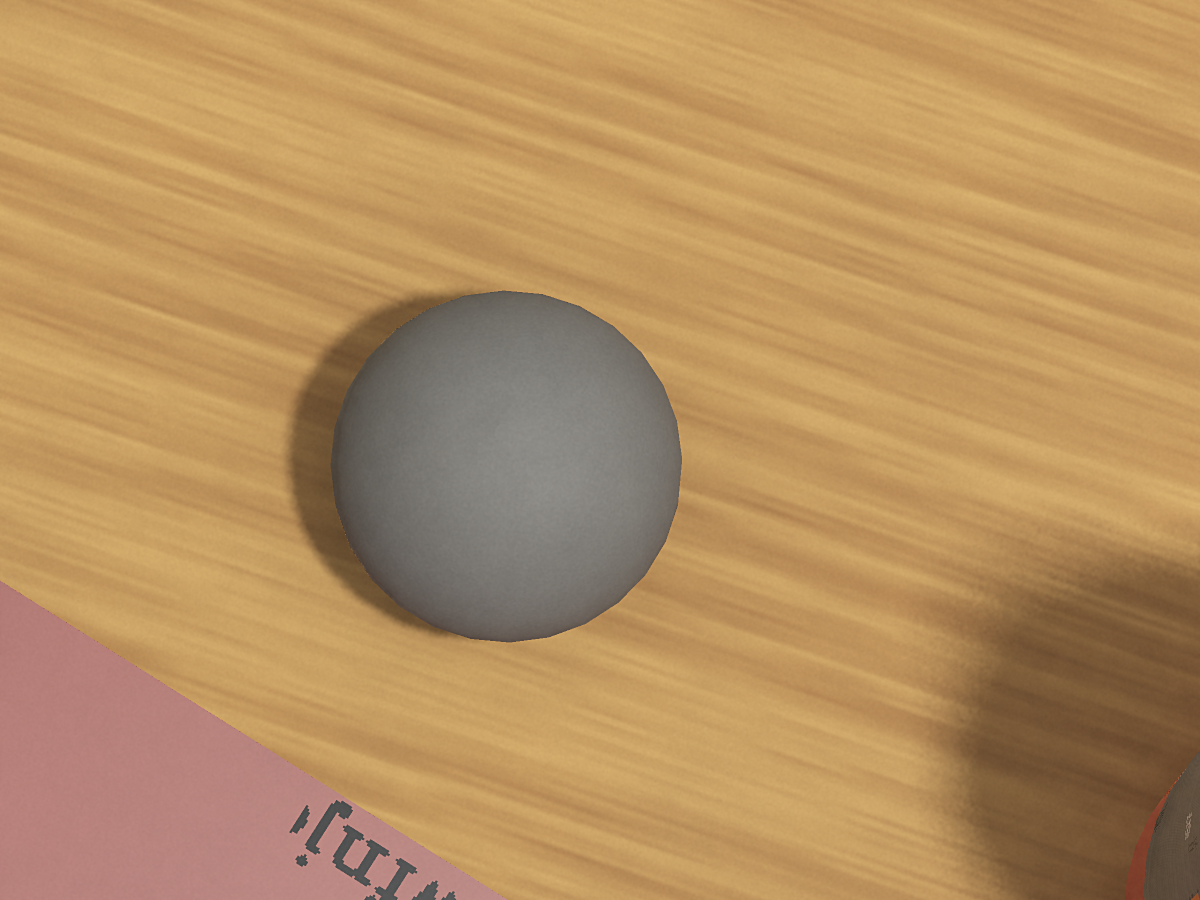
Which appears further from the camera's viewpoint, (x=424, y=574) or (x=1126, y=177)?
(x=1126, y=177)

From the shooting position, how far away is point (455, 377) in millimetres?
1028

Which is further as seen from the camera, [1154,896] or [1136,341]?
[1136,341]

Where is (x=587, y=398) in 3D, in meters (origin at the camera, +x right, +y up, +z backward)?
(-0.002, 0.010, -1.028)

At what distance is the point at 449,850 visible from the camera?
107.5cm

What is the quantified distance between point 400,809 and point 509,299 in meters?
0.105

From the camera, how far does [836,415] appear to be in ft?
3.580

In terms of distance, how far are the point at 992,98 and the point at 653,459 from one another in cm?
11.9

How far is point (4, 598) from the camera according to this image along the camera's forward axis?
3.555 feet

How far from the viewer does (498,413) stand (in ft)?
3.357

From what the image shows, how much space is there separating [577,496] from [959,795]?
108mm

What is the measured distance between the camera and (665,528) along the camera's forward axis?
1047 mm

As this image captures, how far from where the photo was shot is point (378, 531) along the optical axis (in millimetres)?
1035

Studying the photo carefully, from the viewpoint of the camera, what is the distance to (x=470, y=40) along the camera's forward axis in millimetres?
1105

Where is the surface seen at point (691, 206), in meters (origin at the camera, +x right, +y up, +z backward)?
(0.018, 0.048, -1.099)

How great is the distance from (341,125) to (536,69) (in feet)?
0.132
